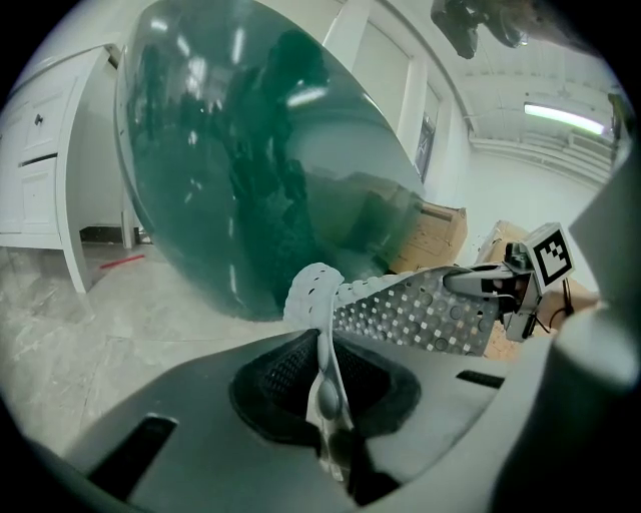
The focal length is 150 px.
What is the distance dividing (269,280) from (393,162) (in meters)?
0.425

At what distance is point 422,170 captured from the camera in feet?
5.777

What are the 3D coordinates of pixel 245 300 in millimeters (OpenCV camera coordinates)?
(-184, 106, 347)

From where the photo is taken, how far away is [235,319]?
1.249 feet

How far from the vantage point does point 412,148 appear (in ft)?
3.743

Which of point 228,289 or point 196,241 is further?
point 228,289

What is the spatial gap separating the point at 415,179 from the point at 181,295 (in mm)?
876

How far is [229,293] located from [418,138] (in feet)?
6.342

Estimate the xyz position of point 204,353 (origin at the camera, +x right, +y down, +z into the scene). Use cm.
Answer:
(-25.9, 21.6, 25.7)

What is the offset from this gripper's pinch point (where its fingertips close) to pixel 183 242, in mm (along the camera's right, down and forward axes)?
(-288, -84, 139)

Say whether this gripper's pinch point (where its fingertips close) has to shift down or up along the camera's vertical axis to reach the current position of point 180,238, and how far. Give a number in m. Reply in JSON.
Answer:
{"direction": "up", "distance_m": 0.091}

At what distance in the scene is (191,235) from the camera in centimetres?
24.0

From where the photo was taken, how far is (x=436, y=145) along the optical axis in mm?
1540

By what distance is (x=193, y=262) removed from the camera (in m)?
0.280

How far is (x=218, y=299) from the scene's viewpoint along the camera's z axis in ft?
1.144

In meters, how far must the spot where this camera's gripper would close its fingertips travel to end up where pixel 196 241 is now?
0.299

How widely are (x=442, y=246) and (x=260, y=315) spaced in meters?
0.902

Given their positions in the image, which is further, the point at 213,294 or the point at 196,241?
the point at 213,294

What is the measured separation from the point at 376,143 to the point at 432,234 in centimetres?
68.5

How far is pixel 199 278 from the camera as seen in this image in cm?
30.9

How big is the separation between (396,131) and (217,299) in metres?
1.966

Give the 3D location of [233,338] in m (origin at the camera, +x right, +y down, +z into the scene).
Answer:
(-0.216, 0.204, 0.324)

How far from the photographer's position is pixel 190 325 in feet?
1.000
